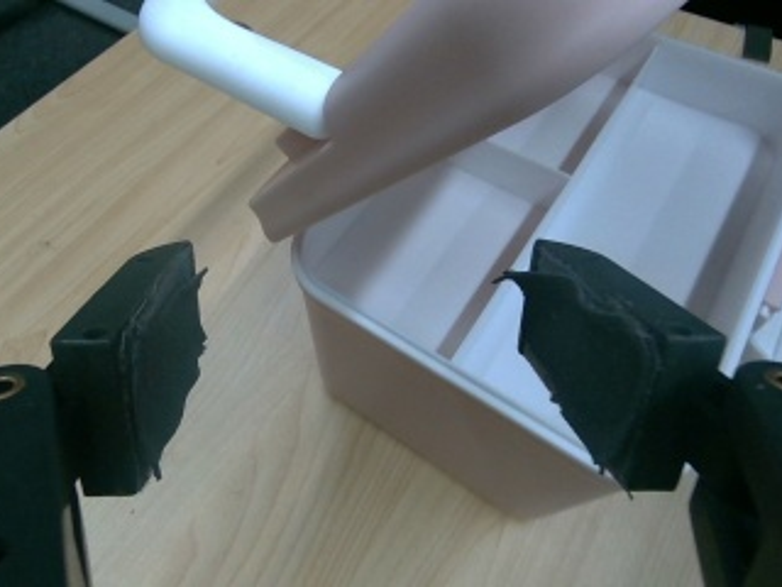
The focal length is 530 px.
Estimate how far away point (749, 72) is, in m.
0.245
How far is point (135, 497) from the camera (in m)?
0.289
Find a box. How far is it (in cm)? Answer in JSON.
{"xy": [653, 172], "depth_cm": 25.2}
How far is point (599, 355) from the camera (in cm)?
8.3
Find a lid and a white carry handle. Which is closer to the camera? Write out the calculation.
Lid: pixel (472, 62), depth ≈ 8.9 cm
White carry handle: pixel (260, 72), depth ≈ 13.1 cm
Comparison: 8.9 < 13.1
Closer: lid
